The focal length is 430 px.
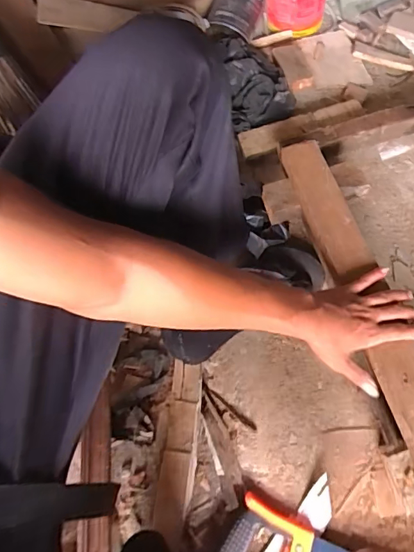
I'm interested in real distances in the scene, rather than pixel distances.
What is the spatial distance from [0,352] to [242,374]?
398 millimetres

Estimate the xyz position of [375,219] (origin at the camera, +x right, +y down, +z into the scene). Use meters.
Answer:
(0.315, -0.108, 0.752)

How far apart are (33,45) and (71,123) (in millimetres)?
577

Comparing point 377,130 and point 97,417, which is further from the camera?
point 377,130

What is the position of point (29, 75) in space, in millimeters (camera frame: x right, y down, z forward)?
(-337, -395, 814)

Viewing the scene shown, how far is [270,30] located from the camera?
90.3 cm

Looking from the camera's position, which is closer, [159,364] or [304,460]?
[304,460]

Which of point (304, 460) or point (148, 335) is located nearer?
point (304, 460)

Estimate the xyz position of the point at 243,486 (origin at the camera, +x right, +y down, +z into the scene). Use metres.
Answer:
(0.063, 0.272, 0.697)

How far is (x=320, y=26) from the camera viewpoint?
88.7cm

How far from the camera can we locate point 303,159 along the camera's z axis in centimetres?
64.8

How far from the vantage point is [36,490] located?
0.392m

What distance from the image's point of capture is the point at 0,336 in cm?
41.4

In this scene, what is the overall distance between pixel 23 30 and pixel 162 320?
681mm

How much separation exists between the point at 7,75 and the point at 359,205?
671mm

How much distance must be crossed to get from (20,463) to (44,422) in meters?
0.028

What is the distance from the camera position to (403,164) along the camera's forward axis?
772 mm

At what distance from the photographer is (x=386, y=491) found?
0.655 m

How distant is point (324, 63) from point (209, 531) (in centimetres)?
85.8

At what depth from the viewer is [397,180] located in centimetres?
76.5

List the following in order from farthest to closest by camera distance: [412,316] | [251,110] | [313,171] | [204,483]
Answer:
[251,110], [204,483], [313,171], [412,316]

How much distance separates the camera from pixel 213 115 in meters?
0.406

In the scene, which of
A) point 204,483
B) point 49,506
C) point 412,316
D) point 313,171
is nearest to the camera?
point 49,506
